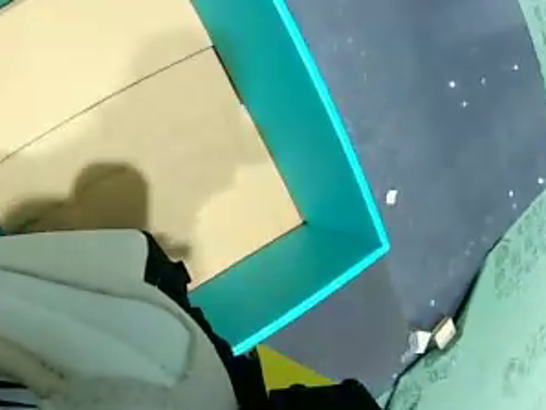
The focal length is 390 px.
Operator: Quick one: depth of the surface at <204, 171>?
A. 7.7 centimeters
B. 22.2 centimeters
C. 13.1 centimeters
D. 37.8 centimeters
Robot: D
Operator: distance from camera to the surface at <79, 194>?
A. 111.0 centimeters
B. 61.0 centimeters
C. 33.6 centimeters
D. 18.4 centimeters
Robot: C
Operator: How far does the camera sit from the surface at <319, 28>?
A. 110.3 centimeters
B. 216.8 centimeters
C. 426.1 centimeters
Robot: A
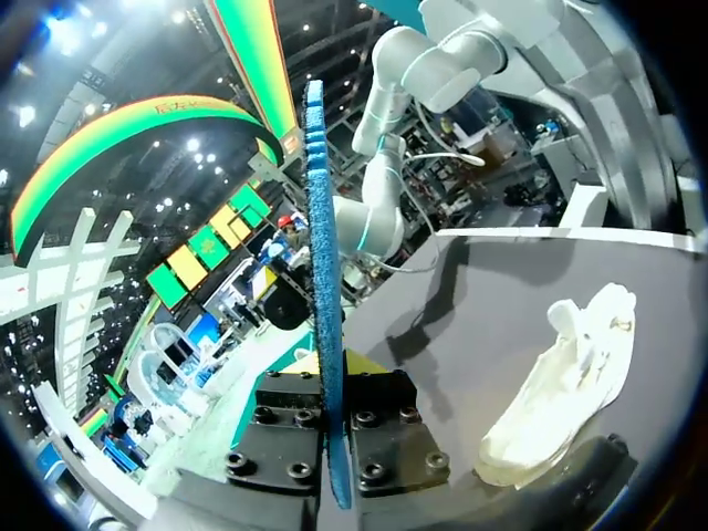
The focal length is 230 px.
Operator: Quick one: depth of the surface at <386, 284>?
A. 99.0 centimeters
B. 441.6 centimeters
C. 209.1 centimeters
D. 46.9 centimeters
Robot: A
Operator: distance from camera to the surface at <321, 291>?
A. 6.8 centimeters
B. 4.3 centimeters
C. 17.5 centimeters
D. 10.9 centimeters
Robot: A
Operator: How far does the camera sit from the surface at <497, 157>?
A. 105.4 centimeters
B. 167.3 centimeters
C. 265.6 centimeters
D. 66.4 centimeters
Robot: C
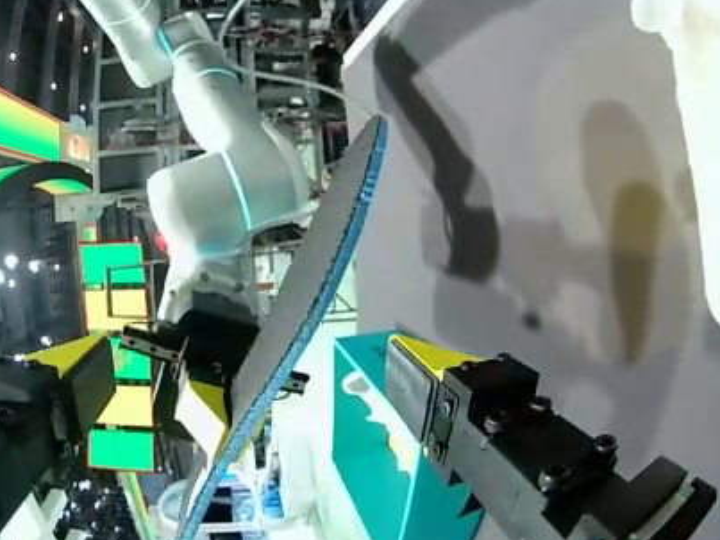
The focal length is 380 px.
Operator: Quick one: depth of the surface at <497, 449>?
A. 4.3 centimeters
B. 6.2 centimeters
Robot: B
Operator: distance from camera to the surface at <118, 276>?
A. 252.5 centimeters
B. 480.3 centimeters
Robot: A
Operator: How far does the camera sit from the surface at <429, 365>?
A. 5.4 centimeters
B. 9.2 centimeters
C. 15.8 centimeters
Robot: B
